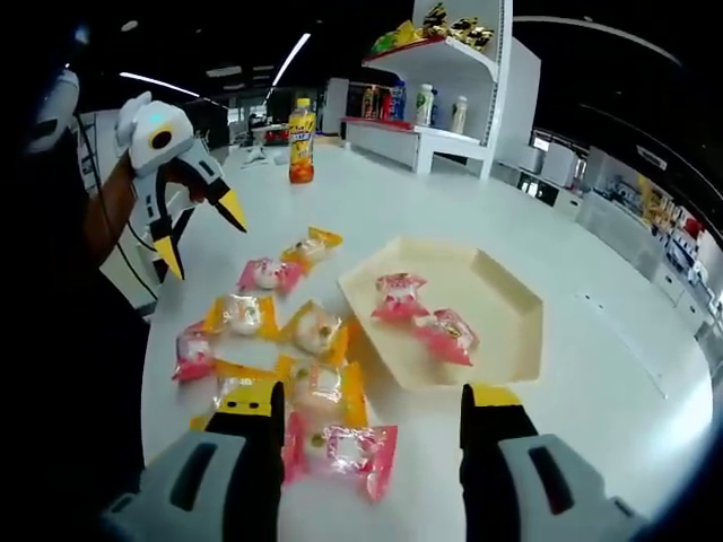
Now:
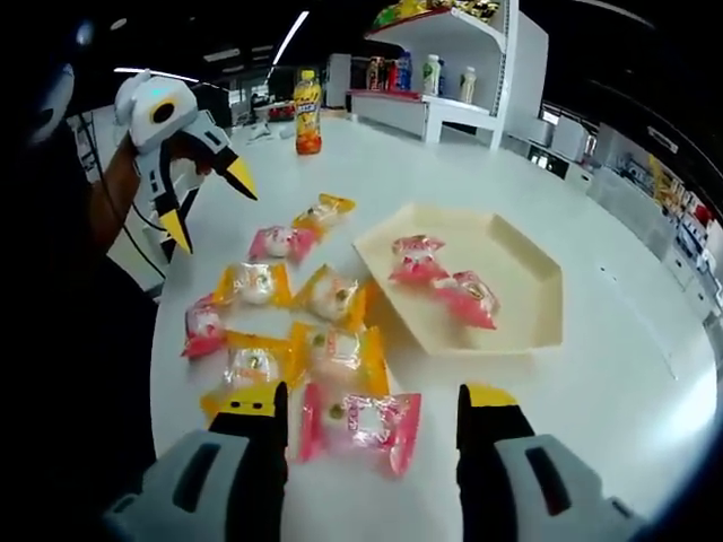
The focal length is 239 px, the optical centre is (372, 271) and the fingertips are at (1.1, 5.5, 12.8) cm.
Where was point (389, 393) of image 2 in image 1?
[367, 425]
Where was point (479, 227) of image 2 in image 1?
[463, 262]
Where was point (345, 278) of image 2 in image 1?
[328, 314]
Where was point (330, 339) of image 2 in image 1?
[313, 373]
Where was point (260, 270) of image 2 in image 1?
[248, 302]
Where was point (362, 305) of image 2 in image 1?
[344, 341]
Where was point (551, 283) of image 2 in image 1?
[532, 318]
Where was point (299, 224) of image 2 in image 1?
[288, 257]
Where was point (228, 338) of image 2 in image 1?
[217, 366]
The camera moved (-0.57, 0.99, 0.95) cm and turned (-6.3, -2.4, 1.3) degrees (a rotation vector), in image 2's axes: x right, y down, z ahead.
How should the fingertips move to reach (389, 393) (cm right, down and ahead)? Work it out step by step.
In image 1: (367, 425)
Lens distortion: too large to triangulate
Estimated depth ≈ 12.9 cm
Right of the camera ≈ 1.0 cm
Down from the camera ≈ 7.3 cm
Offset = (right, down, depth) − fingertips = (1.0, 7.3, 12.9) − (1.1, 5.5, 12.8) = (-0.1, 1.8, 0.1) cm
Between the fingers? maybe
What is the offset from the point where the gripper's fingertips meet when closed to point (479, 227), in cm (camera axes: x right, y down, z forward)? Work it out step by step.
In image 1: (463, 262)
Lens distortion: small
With the camera's turn undone = (463, 262) rotated by (6.3, 2.4, -1.3) degrees = (475, 233)
Shift in y = 233 − 227 = 6 px, too small to triangulate
Estimated depth ≈ 27.5 cm
Right of the camera ≈ 13.5 cm
Down from the camera ≈ -5.6 cm
Offset = (right, down, depth) − fingertips = (13.5, -5.6, 27.5) − (1.1, 5.5, 12.8) = (12.4, -11.1, 14.7) cm
Between the fingers? no
